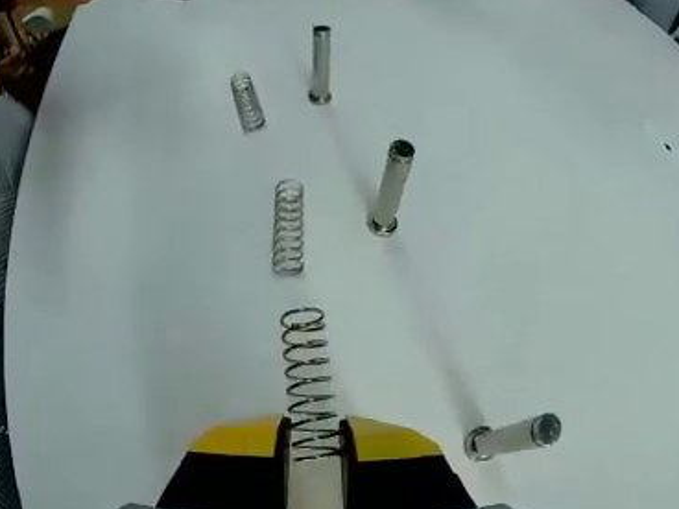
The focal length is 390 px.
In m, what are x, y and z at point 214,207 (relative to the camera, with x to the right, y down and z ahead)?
(-0.073, -0.028, 0.221)

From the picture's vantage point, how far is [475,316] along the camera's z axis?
0.20 m

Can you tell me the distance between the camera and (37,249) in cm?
19.2

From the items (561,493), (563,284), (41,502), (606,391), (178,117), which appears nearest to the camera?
(41,502)

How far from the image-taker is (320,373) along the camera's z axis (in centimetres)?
17.4

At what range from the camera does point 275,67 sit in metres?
0.31

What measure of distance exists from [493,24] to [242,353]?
0.50 meters

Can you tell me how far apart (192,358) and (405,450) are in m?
0.12

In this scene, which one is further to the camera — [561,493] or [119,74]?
[119,74]

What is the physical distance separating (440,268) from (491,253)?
0.124 feet

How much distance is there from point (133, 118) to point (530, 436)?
1.055ft

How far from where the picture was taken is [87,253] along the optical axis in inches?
7.69

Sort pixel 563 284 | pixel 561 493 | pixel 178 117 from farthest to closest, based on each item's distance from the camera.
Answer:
pixel 178 117 > pixel 563 284 > pixel 561 493

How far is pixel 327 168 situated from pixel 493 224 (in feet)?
0.37

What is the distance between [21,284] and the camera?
0.18 m

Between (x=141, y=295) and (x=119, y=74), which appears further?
(x=119, y=74)

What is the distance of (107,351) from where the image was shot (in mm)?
166

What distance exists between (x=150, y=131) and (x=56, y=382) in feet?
0.62

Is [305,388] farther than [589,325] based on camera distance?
No

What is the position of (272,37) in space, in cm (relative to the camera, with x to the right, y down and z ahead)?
(-6.3, -21.9, 34.7)

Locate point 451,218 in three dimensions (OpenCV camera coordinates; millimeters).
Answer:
(69, -22, 235)

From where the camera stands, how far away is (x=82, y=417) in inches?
5.71

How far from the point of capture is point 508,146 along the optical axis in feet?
0.94
